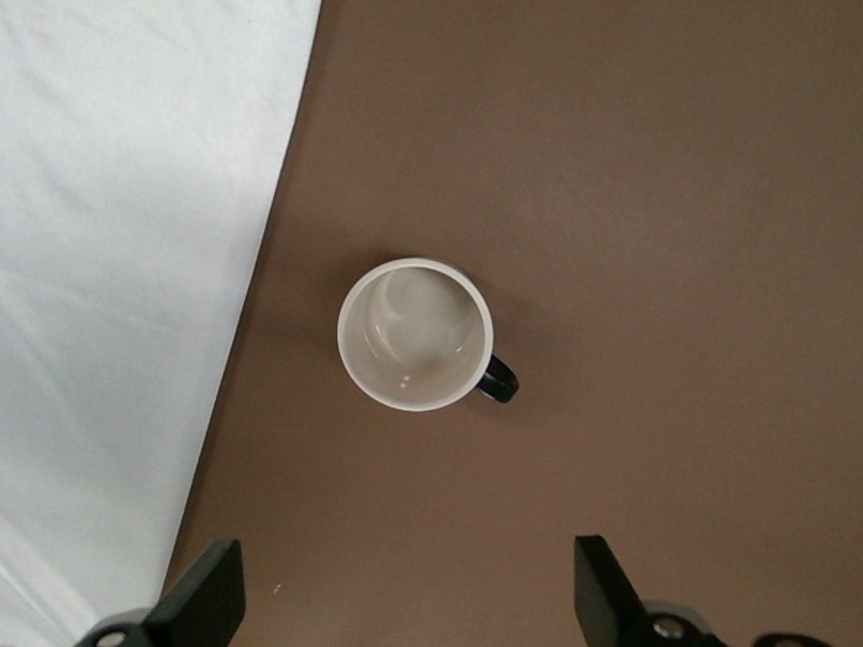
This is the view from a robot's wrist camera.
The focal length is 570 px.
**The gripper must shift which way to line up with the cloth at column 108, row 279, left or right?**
Left.

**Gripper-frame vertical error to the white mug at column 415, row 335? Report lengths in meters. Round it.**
Up by 0.03 m.

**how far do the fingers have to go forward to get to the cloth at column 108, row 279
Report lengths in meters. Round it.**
0.27 m.

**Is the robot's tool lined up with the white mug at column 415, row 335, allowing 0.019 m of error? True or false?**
False.

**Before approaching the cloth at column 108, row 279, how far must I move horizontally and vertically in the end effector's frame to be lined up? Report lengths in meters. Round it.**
Left by 0.24 m, up by 0.07 m.

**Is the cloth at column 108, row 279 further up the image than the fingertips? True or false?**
True.

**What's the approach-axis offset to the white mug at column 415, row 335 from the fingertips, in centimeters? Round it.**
27 cm.

